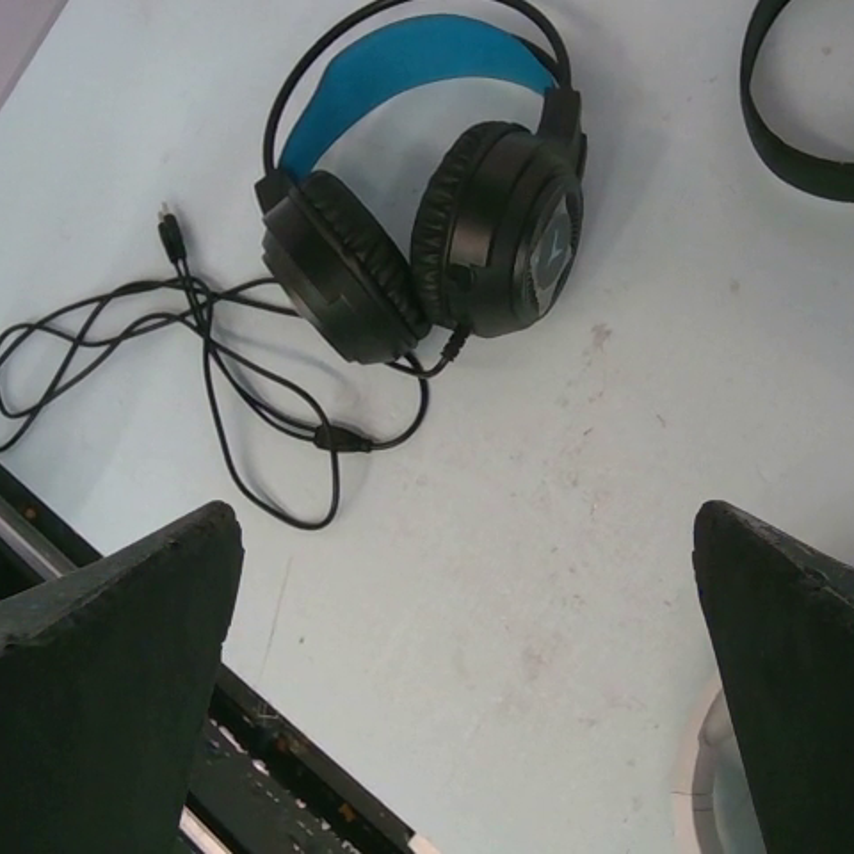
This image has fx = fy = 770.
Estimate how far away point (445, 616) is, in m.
0.403
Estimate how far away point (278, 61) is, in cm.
50.6
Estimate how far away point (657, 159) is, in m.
0.413
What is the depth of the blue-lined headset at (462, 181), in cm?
36.0
